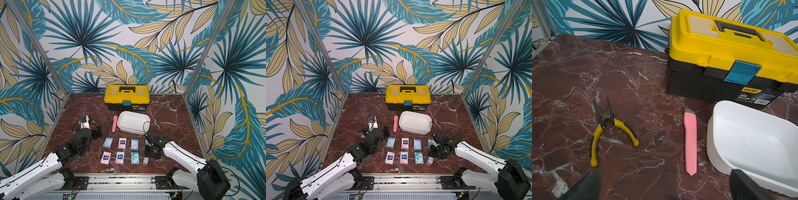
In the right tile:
Query: How far does the camera sit from the white storage box located at [715, 145]?
1: 41.5cm
2: 27.4cm
3: 62.9cm
4: 18.1cm
Result: 2: 27.4cm
Query: Depth to point [682, 135], please.
1: 34.6cm
2: 56.6cm
Result: 1: 34.6cm
Query: Depth to point [745, 111], please.
1: 36.2cm
2: 74.0cm
3: 151.2cm
4: 309.0cm
Result: 1: 36.2cm
Query: How far does point [745, 111] sit from the white storage box located at [715, 145]?
1: 31.1cm
2: 15.3cm
Result: 2: 15.3cm
Query: For this image, determine the depth of point [764, 156].
1: 35.0cm
2: 6.3cm
3: 11.1cm
4: 19.7cm
Result: 1: 35.0cm
Query: Say how much deeper point [532, 49] sits than point [762, 37].
1: 11.3cm
2: 5.2cm
3: 24.6cm
Result: 1: 11.3cm
Query: What is the distance between the camera and point [543, 61]?
1: 27.9cm
2: 85.0cm
3: 58.7cm
4: 40.5cm
Result: 4: 40.5cm
Query: I'd like the distance from the camera to point [606, 102].
1: 21.6cm
2: 35.8cm
Result: 2: 35.8cm
